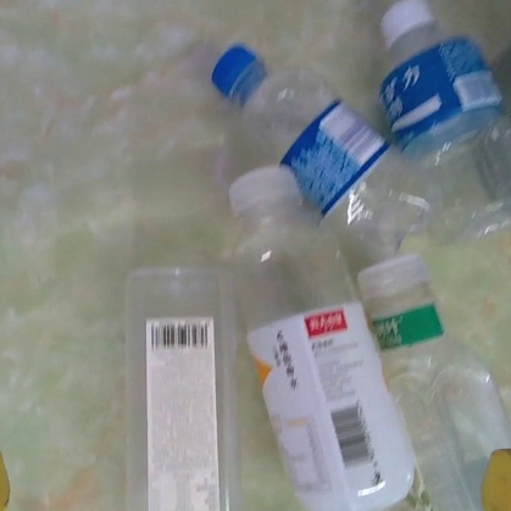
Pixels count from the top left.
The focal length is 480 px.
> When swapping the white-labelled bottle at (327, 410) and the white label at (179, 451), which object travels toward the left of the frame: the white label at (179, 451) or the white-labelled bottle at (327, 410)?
the white-labelled bottle
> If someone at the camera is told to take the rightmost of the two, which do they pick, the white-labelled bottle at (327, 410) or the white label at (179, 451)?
the white-labelled bottle
